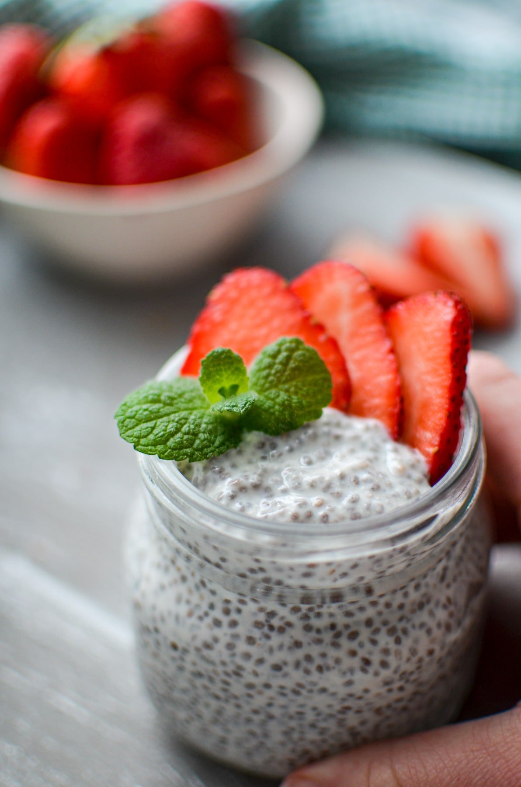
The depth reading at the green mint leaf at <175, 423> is 220 mm.
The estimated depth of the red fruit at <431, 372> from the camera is 227 mm.
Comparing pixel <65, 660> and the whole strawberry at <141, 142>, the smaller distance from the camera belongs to pixel <65, 660>.
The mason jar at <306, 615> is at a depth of 216 mm.
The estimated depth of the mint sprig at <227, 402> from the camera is 222 mm.
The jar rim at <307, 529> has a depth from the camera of 205 mm.
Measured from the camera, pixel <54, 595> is 291 mm away.
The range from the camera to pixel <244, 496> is 215 mm.
